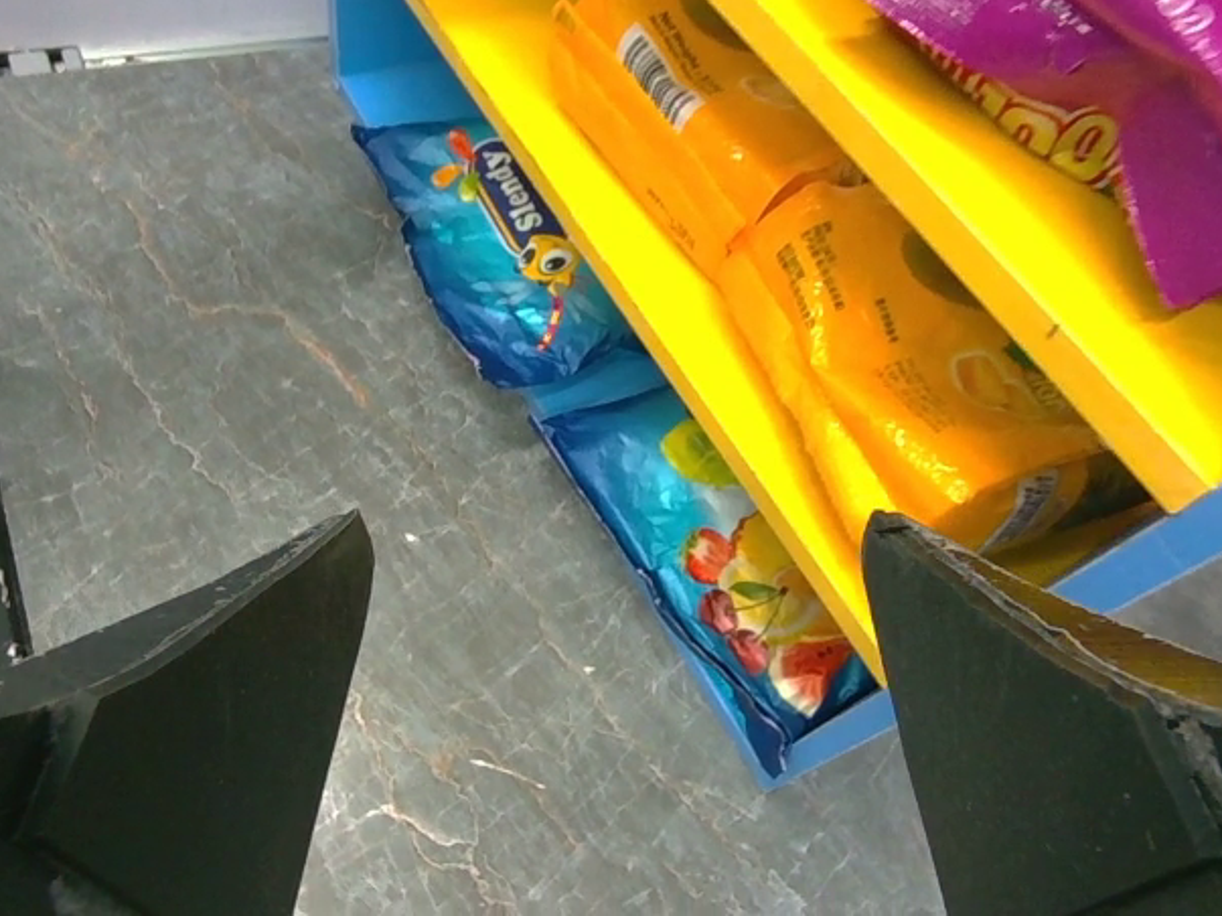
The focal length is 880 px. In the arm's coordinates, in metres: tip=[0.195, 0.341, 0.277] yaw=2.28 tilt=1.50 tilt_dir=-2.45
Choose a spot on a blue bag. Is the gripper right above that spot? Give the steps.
Blue bag: pixel (523, 307)
Where the gripper would land: (470, 828)
Offset right in the image ≈ -0.001 m
Offset up in the image ≈ 0.242 m
Image right, in the arm's axes = (cos(yaw), sin(yaw)) = (cos(2.28), sin(2.28)) = (-0.651, 0.759)
Image up, in the arm's axes = (-sin(yaw), cos(yaw)) = (-0.759, -0.651)
Move = offset right × image right + offset up × image up = -0.001 × (-0.651, 0.759) + 0.242 × (-0.759, -0.651) = (-0.183, -0.158) m
Target = tip + move = (0.195, 0.341) + (-0.183, -0.158) = (0.012, 0.183) m
Distance to move = √((-0.183)² + (-0.158)²) = 0.242 m
Lined up (within 0.02 m)? 0.242 ≥ 0.02, so no
